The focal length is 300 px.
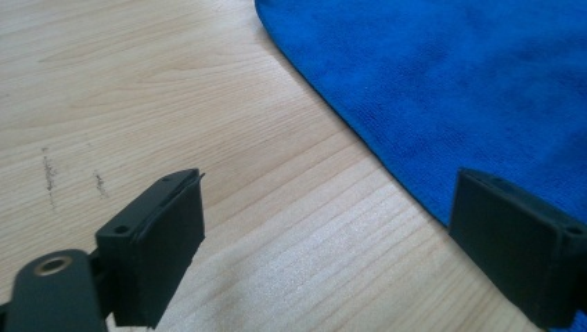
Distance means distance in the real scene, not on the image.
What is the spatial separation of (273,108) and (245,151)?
35 mm

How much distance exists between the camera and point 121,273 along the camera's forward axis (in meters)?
0.06

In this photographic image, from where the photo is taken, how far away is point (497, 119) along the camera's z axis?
0.561 feet

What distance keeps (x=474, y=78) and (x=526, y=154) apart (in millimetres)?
60

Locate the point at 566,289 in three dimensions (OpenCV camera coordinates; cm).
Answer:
(5.8, 2.6, 6.3)

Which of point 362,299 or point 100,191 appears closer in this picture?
point 362,299

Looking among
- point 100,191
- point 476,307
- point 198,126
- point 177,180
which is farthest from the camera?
point 198,126

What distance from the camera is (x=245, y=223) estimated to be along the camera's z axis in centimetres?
13.6

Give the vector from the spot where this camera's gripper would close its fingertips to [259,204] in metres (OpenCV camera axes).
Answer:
(-0.026, 0.010, 0.029)

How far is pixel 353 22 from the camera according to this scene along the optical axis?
0.738 ft

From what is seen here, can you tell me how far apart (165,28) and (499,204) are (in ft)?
0.77

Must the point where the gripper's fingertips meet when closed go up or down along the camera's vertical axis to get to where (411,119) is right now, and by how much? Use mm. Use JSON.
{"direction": "up", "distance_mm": 34}

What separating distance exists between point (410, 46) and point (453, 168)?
0.330 feet

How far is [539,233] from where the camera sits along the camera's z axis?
65 mm

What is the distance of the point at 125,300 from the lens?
2.59 inches

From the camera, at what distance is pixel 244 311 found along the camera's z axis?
11.5cm

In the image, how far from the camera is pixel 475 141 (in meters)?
0.16

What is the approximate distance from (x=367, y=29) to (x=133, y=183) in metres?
0.19

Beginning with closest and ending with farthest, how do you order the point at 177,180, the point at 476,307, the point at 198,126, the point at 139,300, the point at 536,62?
the point at 139,300 < the point at 177,180 < the point at 476,307 < the point at 198,126 < the point at 536,62

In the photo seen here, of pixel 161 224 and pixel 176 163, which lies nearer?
pixel 161 224

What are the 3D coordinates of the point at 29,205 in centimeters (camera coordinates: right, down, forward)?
(-12.3, 1.8, 13.9)

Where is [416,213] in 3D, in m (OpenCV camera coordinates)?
(0.057, 0.022, 0.141)

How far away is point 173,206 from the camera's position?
0.254ft

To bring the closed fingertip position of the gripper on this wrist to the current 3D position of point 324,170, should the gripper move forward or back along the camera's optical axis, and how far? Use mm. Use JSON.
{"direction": "forward", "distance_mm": 40}

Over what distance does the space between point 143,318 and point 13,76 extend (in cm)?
20.8

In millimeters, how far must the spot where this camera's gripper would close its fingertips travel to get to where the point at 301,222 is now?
30

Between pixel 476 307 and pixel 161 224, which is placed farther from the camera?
pixel 476 307
